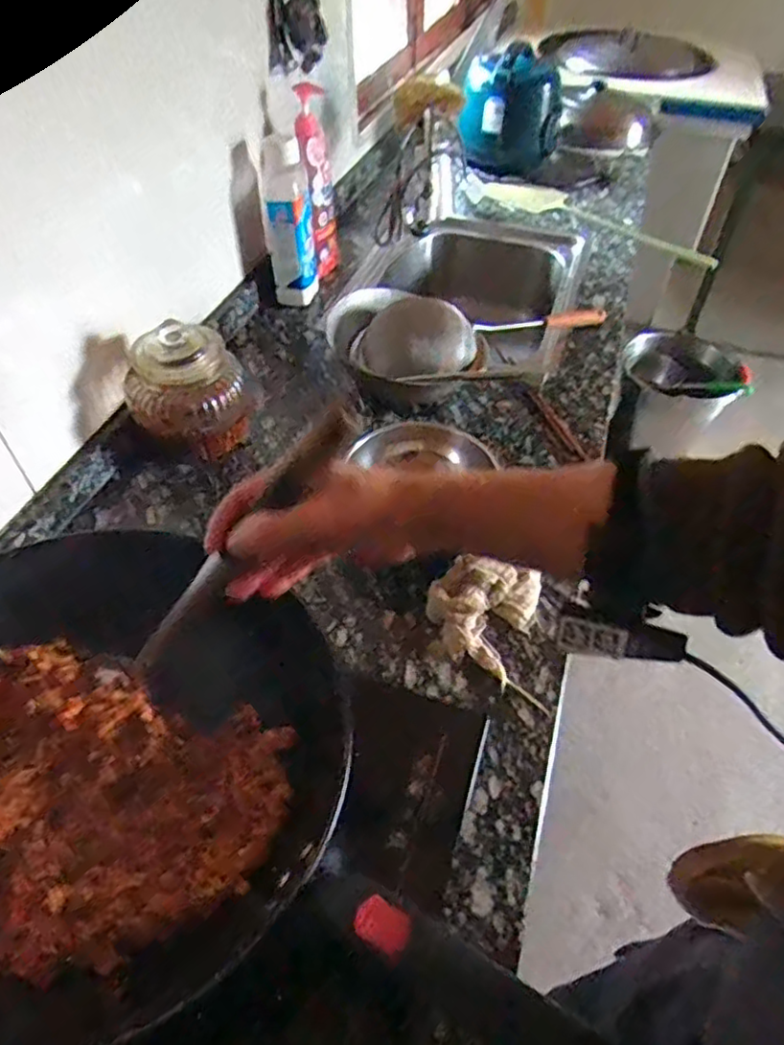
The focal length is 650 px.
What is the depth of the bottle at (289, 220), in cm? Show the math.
Endpoints: (277, 134), (299, 308)
Physical span ≈ 27.6 cm
Span in the image = √((299 - 277)² + (308 - 134)²) = 175 px
Distance from the camera = focal length · physical span / span in the image = 650 · 27.6 / 175 = 102.5 cm
